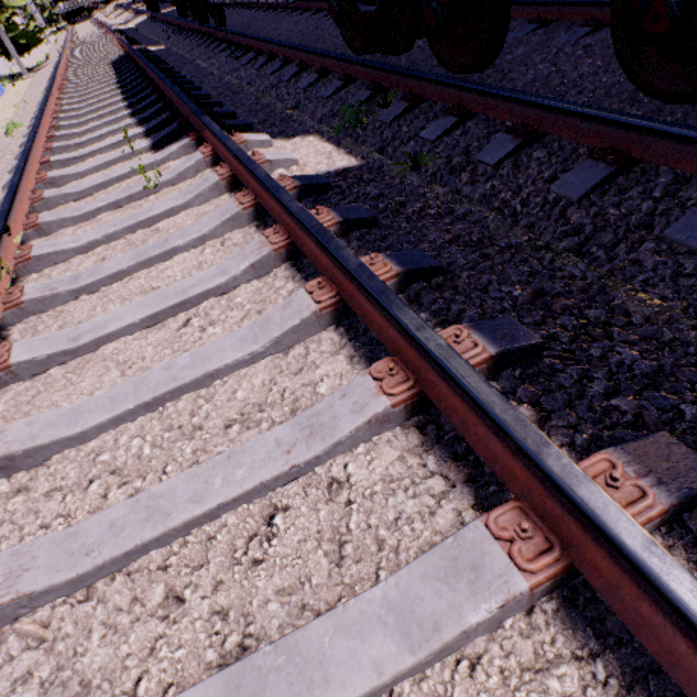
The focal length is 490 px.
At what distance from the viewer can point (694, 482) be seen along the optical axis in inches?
57.1

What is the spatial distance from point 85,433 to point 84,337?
2.64 ft

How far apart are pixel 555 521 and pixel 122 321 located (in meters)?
2.51

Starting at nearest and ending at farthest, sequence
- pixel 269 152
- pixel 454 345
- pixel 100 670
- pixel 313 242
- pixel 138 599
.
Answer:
pixel 100 670 < pixel 138 599 < pixel 454 345 < pixel 313 242 < pixel 269 152

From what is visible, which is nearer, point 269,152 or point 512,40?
point 269,152

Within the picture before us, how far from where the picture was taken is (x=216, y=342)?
8.13 ft

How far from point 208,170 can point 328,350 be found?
10.4ft

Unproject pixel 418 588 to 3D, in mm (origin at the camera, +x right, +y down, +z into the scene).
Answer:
(194, 680, 1377)

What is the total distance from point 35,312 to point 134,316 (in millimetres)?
1017

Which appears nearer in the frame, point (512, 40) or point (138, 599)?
point (138, 599)

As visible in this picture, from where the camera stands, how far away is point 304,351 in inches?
94.8

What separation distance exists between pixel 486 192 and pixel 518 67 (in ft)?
7.49

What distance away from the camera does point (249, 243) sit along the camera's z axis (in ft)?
10.2

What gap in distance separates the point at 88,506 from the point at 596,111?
3.52 m

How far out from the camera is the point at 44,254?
150 inches

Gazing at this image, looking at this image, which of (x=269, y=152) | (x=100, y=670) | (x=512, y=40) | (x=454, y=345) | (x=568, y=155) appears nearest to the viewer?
(x=100, y=670)

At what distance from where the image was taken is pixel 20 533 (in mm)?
1925

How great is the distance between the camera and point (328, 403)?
1.96 meters

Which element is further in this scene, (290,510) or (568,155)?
(568,155)

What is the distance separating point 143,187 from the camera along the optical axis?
4.33 m

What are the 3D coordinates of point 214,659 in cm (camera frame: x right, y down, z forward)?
(-41, 95, 144)

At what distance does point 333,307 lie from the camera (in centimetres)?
243

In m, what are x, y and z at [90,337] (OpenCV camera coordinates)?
(-1.53, -0.06, 2.78)
